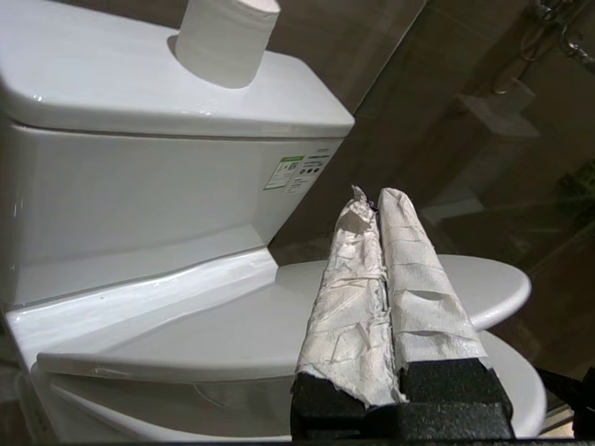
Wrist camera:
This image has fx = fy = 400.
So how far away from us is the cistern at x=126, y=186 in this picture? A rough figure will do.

~45 centimeters

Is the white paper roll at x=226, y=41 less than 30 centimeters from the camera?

no

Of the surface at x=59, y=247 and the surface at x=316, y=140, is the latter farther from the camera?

yes

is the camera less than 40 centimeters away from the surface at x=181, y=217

no

